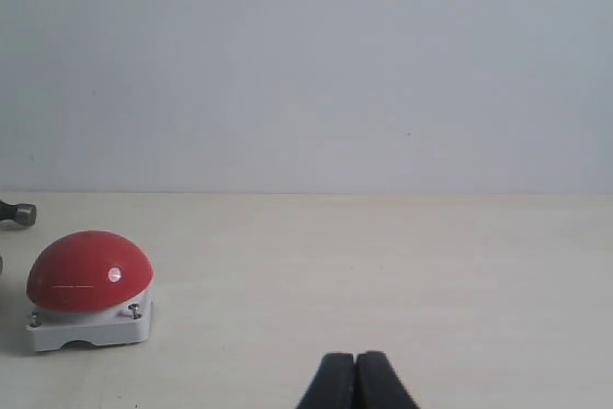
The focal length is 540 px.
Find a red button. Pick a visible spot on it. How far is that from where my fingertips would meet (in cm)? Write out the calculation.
Where the fingertips would meet: pixel (356, 394), depth ≈ 12.0 cm
Red button: pixel (89, 271), depth ≈ 40.9 cm
Ahead = object depth - fingertip depth = 40.9 - 12.0 = 28.9 cm
Right of the fingertips ≈ -19.7 cm
Down from the fingertips ≈ -1.2 cm
Straight-line distance = sqrt(ahead^2 + right^2 + down^2) = sqrt(28.9^2 + (-19.7)^2 + (-1.2)^2) = 35.0 cm
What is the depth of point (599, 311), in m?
0.476
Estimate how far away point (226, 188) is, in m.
0.695
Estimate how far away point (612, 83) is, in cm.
63.4
